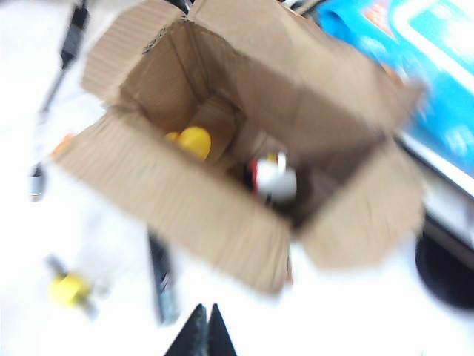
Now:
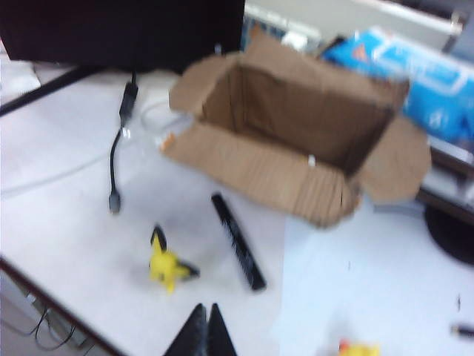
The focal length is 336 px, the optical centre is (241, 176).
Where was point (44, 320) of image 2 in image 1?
hidden
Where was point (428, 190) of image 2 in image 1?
[430, 211]
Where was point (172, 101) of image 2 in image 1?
[85, 75]
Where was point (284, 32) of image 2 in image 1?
out of view
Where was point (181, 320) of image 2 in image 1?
[87, 344]
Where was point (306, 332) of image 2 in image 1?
out of view
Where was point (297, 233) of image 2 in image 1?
hidden
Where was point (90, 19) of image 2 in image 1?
out of view
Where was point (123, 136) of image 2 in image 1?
[63, 85]
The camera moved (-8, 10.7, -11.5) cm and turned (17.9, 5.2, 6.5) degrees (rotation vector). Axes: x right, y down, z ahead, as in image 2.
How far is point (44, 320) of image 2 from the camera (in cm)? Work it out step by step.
In image 1: hidden, so can't triangulate
Depth ~ 80.5 cm
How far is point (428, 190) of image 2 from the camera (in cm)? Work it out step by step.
In image 1: (430, 211)
Lens distortion: small
Corrected for the turn = (430, 211) rotated by (-17.9, -5.2, -6.5) degrees = (413, 298)
Shift in y = 298 - 190 = 108 px
Pixels from centre = 298 - 176 = 122 px
Depth = (focal length * move down - pixels from centre * move ahead) / shift = (336 * 10.7 - 122 * (-11.5)) / 108 = (3595.2 - (-1403)) / 108 = 4998.2 / 108 = 46.3 cm
